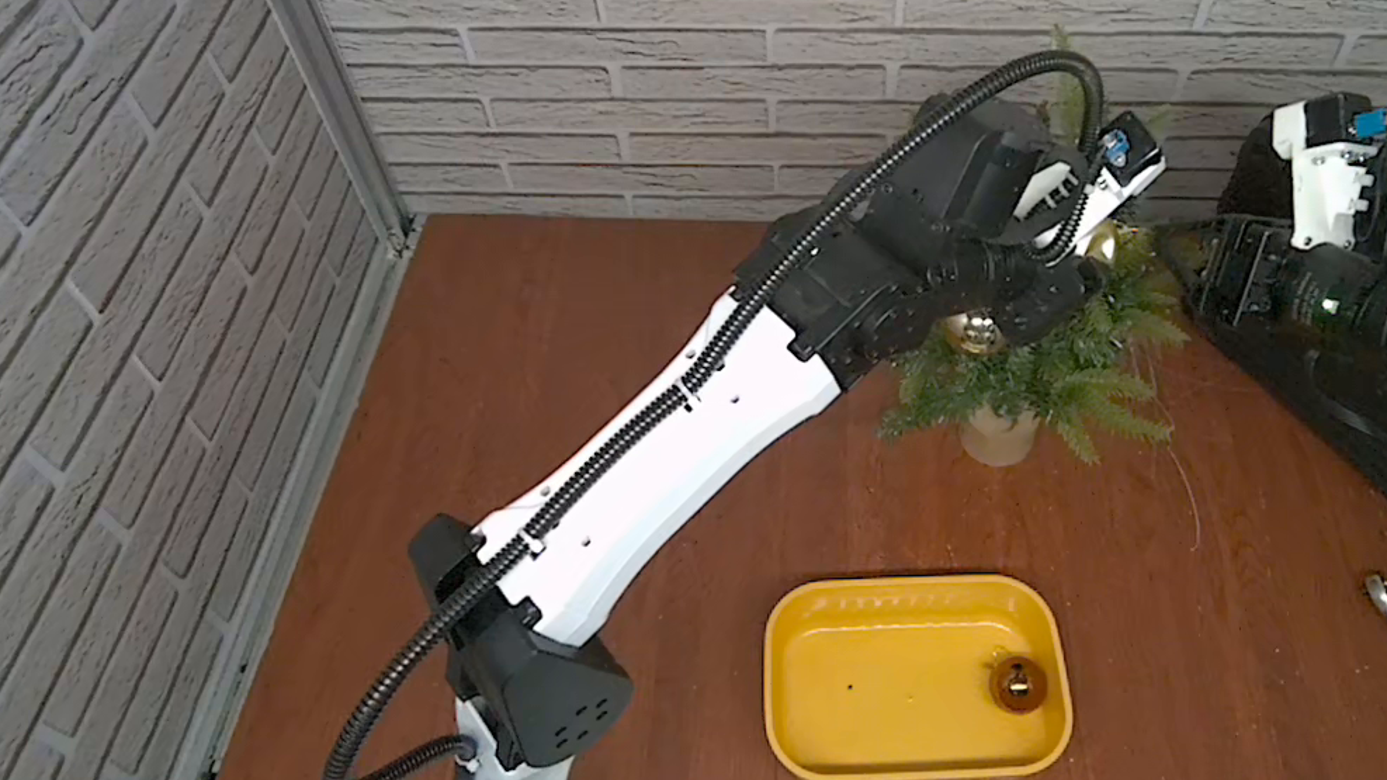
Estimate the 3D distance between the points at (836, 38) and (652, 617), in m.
0.616
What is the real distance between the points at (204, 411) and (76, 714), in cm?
25.7
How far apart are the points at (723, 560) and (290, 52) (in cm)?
67.9
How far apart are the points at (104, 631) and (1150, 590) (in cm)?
86.7
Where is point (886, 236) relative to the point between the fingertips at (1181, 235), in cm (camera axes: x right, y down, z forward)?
-21.4, 1.7, -17.6
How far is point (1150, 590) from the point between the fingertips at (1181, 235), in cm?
39.1
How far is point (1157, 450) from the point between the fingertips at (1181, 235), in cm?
39.6
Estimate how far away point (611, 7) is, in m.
1.049
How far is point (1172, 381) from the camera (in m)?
1.094
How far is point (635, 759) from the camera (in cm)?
84.6
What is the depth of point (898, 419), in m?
0.935
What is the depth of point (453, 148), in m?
1.186
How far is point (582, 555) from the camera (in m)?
0.460
